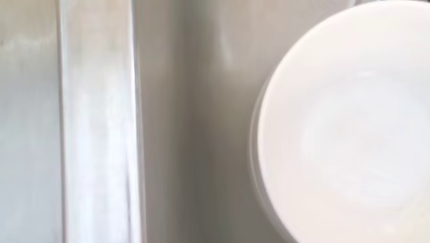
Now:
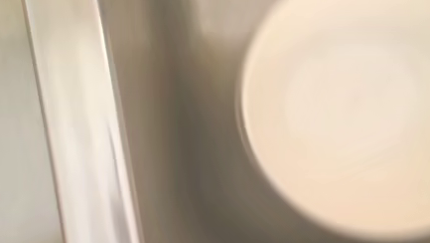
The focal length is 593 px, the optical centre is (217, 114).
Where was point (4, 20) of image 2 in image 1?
[27, 29]
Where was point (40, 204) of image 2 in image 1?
[36, 220]
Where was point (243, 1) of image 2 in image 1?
[267, 35]
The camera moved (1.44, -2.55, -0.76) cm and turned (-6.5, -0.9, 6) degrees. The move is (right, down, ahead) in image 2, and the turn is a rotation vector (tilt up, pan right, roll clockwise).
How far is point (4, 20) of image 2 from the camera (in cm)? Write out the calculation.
Same point in image 1: (27, 29)
Lens distortion: small
Corrected for the turn = (27, 29) rotated by (6.5, 0.9, -6) degrees = (22, -20)
Shift in y = -20 − 20 = -40 px
Pixels from centre = -20 − 114 = -134 px
Depth = (focal length × move down − pixels from centre × move ahead) ÷ shift = (593 × (-2.55) − (-134) × (-0.76)) ÷ (-40) = (-1512.15 − 101.84) ÷ (-40) = -1613.99 ÷ (-40) = 40.3 cm
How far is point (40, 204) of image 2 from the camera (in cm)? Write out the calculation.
Same point in image 1: (36, 220)
Lens distortion: small
Corrected for the turn = (36, 220) rotated by (6.5, 0.9, -6) degrees = (57, 169)
Shift in y = 169 − 204 = -35 px
Pixels from centre = 169 − 114 = 55 px
Depth = (focal length × move down − pixels from centre × move ahead) ÷ shift = (593 × (-2.55) − 55 × (-0.76)) ÷ (-35) = (-1512.15 − (-41.8)) ÷ (-35) = -1470.35 ÷ (-35) = 42.0 cm
